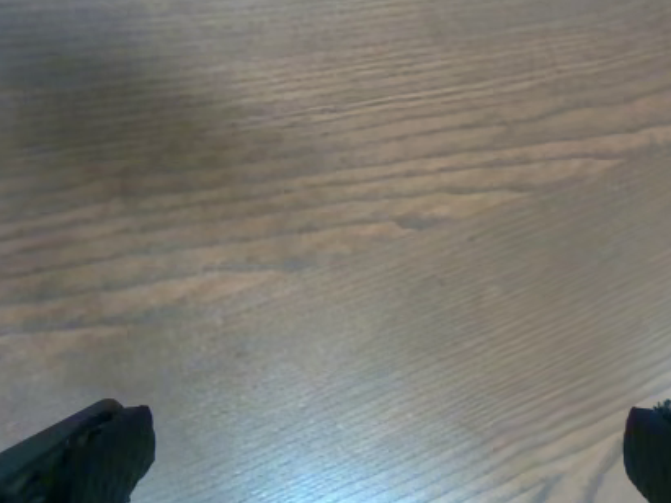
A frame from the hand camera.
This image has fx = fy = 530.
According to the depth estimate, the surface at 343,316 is 12.5 inches from the camera.
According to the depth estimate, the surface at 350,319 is 12.5 inches from the camera.
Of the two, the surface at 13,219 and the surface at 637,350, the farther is the surface at 637,350.
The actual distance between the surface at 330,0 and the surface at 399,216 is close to 6.2 inches.
